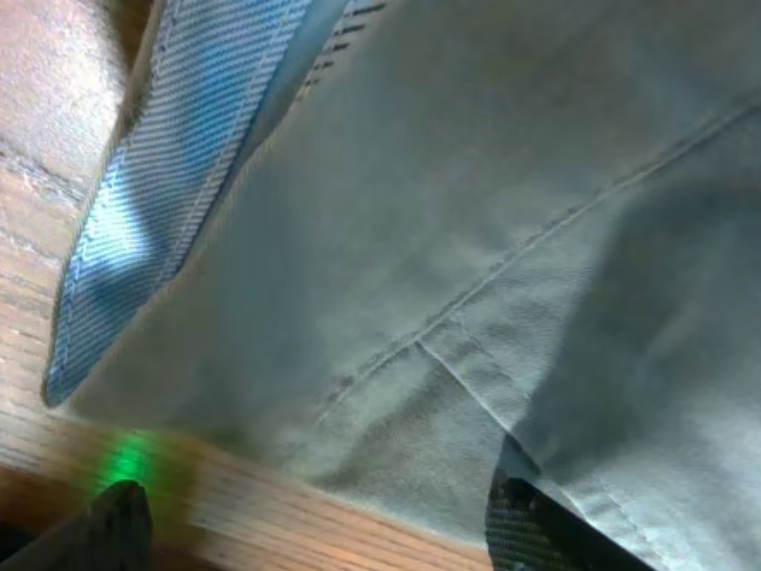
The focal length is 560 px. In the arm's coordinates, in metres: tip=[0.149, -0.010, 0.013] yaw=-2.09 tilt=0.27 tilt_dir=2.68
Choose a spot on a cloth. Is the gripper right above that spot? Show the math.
Cloth: at (532, 249)
Spot straight below the gripper: (312, 412)
Offset right in the image ~ 0.033 m
Offset up in the image ~ 0.039 m
Image right, in the arm's axes = (cos(yaw), sin(yaw)) = (cos(-2.09), sin(-2.09)) = (-0.496, -0.868)
Image up, in the arm's axes = (-sin(yaw), cos(yaw)) = (0.868, -0.496)
Move = offset right * image right + offset up * image up = 0.033 * (-0.496, -0.868) + 0.039 * (0.868, -0.496) = (0.017, -0.048) m
New position = tip + move = (0.149, -0.010) + (0.017, -0.048) = (0.166, -0.058) m
Length of the move = sqrt(0.017**2 + (-0.048)**2) = 0.051 m
Lined up (within 0.02 m)? 0.051 >= 0.02, so no
